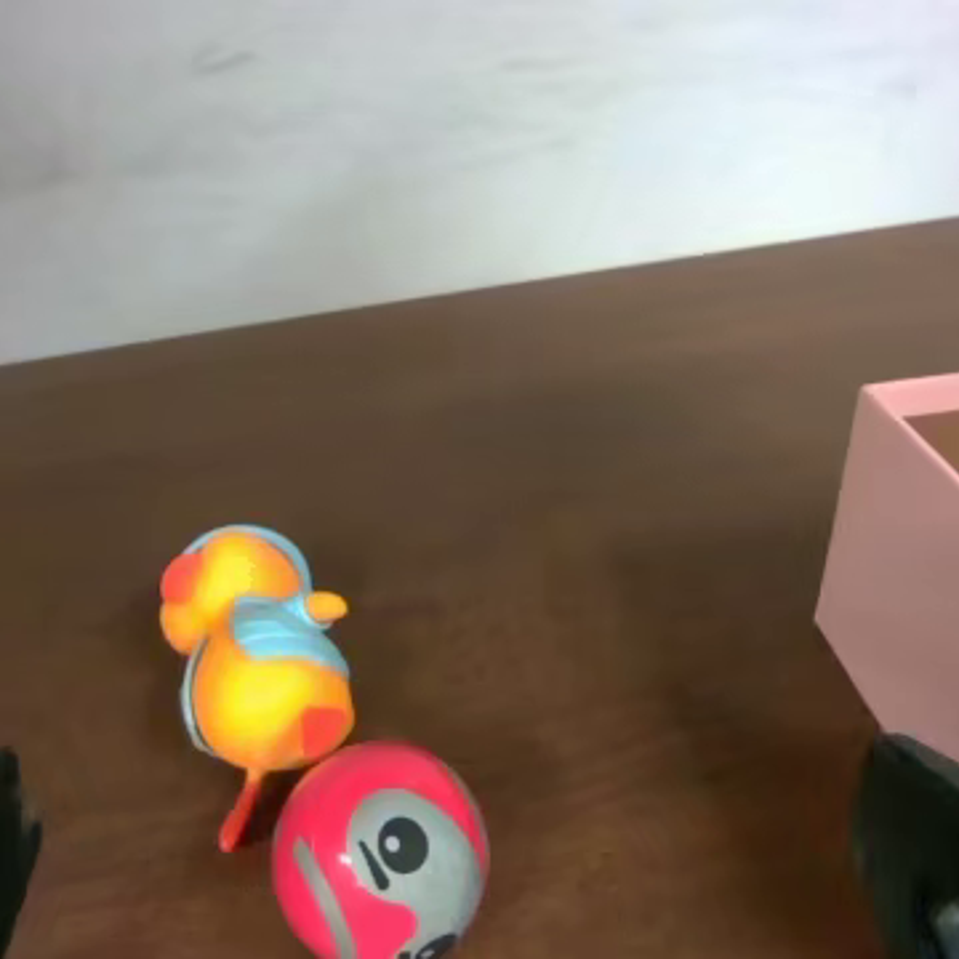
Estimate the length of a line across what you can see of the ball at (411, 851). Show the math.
Actual span ≈ 5.6 cm
Endpoints: (273, 851), (488, 851)
Span in the image = 488 - 273 = 215 px
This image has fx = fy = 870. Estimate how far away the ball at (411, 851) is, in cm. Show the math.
Depth = focal length * actual span / span in the image = 870 * 5.6 / 215 = 22.7 cm
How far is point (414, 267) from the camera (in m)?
0.618
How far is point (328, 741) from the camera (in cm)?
28.0
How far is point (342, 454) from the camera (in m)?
0.459
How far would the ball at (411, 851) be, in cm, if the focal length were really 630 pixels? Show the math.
Depth = focal length * actual span / span in the image = 630 * 5.6 / 215 = 16.4 cm
